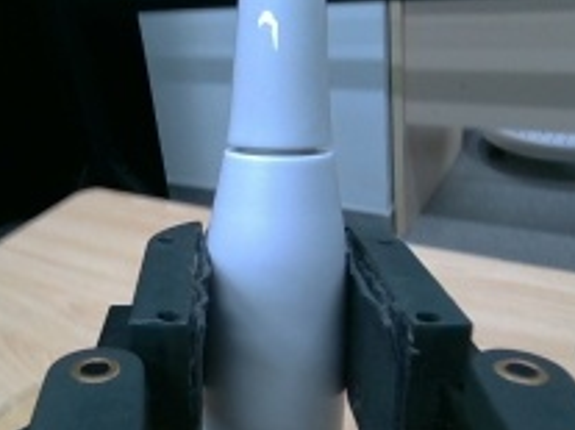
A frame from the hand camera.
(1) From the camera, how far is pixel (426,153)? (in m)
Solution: 1.66
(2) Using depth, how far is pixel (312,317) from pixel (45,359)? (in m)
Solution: 0.39
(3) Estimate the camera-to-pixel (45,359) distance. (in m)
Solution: 0.42
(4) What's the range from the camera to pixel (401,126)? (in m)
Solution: 1.47
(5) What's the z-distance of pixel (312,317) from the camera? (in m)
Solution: 0.09
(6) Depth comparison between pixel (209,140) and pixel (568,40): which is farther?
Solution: pixel (209,140)
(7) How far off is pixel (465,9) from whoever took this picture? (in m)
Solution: 1.29
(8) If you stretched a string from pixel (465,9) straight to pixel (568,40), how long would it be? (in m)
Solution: 0.20
